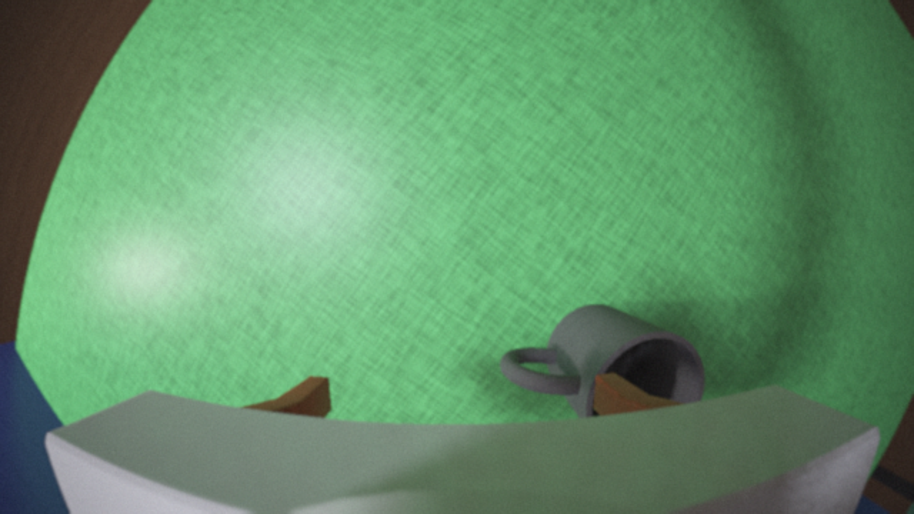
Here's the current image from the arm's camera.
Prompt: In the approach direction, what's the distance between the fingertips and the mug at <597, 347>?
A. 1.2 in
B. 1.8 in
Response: B

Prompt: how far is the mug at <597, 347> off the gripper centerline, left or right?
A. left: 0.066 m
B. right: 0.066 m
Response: B

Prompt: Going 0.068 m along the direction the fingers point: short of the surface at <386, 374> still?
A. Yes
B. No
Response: A

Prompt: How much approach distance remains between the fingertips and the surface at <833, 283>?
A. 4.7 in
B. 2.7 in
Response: A

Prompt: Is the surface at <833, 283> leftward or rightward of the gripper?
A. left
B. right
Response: B

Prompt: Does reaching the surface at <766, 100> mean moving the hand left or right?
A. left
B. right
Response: B

